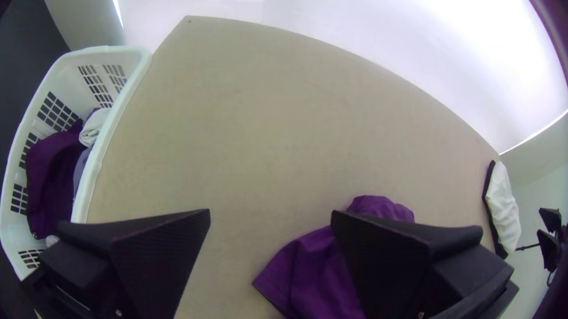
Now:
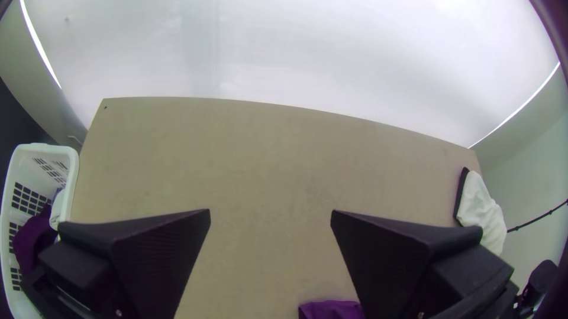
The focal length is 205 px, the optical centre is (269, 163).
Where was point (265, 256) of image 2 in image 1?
[351, 170]
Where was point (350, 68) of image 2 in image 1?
[412, 46]
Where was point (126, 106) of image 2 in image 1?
[215, 23]
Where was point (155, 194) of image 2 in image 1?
[247, 93]
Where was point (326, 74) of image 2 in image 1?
[393, 46]
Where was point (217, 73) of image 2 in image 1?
[300, 22]
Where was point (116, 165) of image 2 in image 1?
[201, 64]
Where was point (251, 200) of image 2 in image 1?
[341, 117]
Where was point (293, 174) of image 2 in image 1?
[373, 108]
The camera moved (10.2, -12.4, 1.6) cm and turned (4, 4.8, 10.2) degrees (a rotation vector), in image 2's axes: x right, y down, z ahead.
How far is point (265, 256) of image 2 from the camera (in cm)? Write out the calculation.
Match in image 1: (351, 170)
Lens distortion: too large to triangulate
Depth: about 27.2 cm
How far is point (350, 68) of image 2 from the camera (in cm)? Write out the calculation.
Match in image 1: (412, 46)
Lens distortion: too large to triangulate
Depth: about 41.5 cm
